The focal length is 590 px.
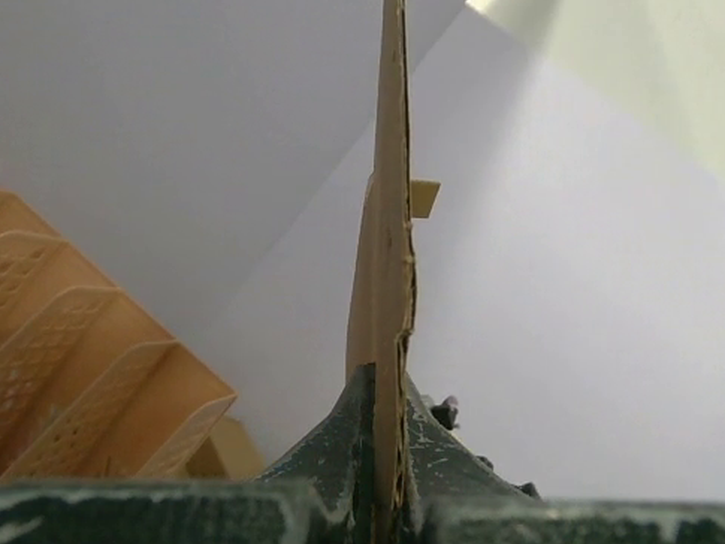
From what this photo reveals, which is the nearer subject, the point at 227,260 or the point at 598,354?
the point at 598,354

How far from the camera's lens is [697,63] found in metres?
0.88

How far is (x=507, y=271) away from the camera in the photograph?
883mm

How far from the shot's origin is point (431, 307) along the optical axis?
906 millimetres

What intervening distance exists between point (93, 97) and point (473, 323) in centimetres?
57.5

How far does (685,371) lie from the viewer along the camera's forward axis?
783 mm

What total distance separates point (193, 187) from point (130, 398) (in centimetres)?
33.5

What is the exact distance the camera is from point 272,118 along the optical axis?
0.84 m

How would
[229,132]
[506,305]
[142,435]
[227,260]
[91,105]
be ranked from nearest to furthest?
[142,435] → [91,105] → [229,132] → [506,305] → [227,260]

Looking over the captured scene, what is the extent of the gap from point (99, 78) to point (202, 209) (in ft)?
0.82

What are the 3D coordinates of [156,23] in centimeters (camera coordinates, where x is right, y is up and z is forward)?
(-21.6, 26.0, 63.8)

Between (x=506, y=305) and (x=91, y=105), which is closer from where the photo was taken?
(x=91, y=105)

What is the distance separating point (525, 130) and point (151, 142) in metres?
0.55

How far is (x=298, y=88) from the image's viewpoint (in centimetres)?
83.6

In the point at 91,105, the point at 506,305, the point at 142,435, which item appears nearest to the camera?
the point at 142,435

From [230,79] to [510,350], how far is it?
53.3 centimetres

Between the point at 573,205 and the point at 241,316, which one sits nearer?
the point at 573,205

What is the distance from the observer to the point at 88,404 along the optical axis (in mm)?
511

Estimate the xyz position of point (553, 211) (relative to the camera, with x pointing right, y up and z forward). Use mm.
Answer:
(291, 91, 882)

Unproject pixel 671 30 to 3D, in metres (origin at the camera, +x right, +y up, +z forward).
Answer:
(0.479, 0.373, 0.899)

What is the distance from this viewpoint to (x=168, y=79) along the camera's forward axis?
68.8 centimetres

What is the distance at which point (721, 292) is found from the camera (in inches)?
31.16

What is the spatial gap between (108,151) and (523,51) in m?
0.65
